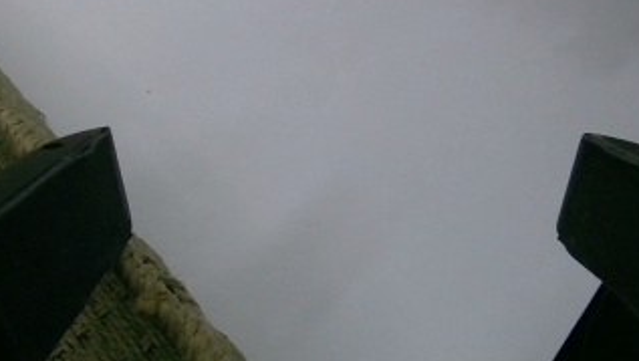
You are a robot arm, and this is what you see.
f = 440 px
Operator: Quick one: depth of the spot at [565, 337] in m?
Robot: In this image, the depth of the spot at [565, 337] is roughly 0.210 m.
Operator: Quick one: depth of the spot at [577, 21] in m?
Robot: In this image, the depth of the spot at [577, 21] is roughly 0.352 m.
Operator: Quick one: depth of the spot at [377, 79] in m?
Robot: In this image, the depth of the spot at [377, 79] is roughly 0.297 m.
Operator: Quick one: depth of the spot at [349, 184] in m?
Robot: In this image, the depth of the spot at [349, 184] is roughly 0.248 m.
